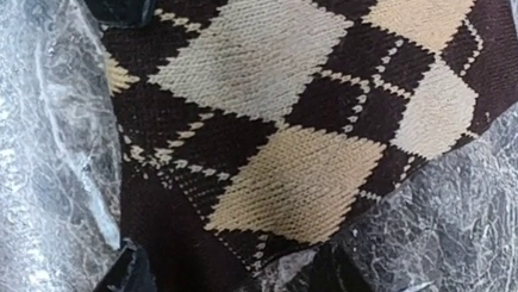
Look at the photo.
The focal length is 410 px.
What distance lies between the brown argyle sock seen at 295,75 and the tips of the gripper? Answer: The brown argyle sock seen at 295,75 is 50 mm away.
